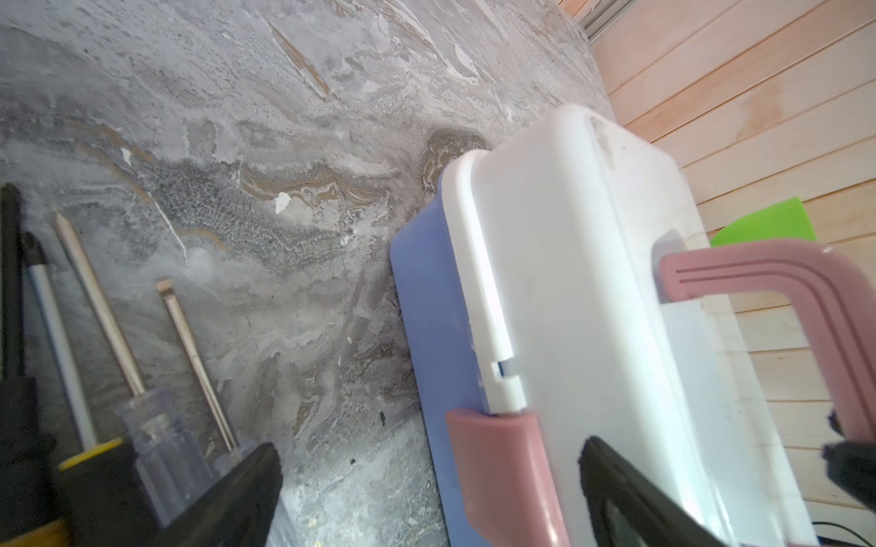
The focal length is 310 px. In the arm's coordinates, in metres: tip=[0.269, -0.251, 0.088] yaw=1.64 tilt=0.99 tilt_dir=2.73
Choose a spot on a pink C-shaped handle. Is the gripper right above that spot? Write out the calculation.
Pink C-shaped handle: at (719, 274)
Spot straight below the gripper: (336, 440)
Error right in the image ≈ 0.100 m
Error up in the image ≈ 0.060 m
Image right, in the arm's axes = (cos(yaw), sin(yaw)) = (cos(1.64), sin(1.64)) = (-0.069, 0.998)
Image up, in the arm's axes = (-sin(yaw), cos(yaw)) = (-0.998, -0.069)
Move = error right × image right + error up × image up = 0.100 × (-0.069, 0.998) + 0.060 × (-0.998, -0.069) = (-0.067, 0.096) m
Target = tip + move = (0.269, -0.251) + (-0.067, 0.096) = (0.202, -0.155) m
Length of the move = √((-0.067)² + 0.096²) = 0.117 m
Lined up (within 0.02 m)? 0.117 ≥ 0.02, so no
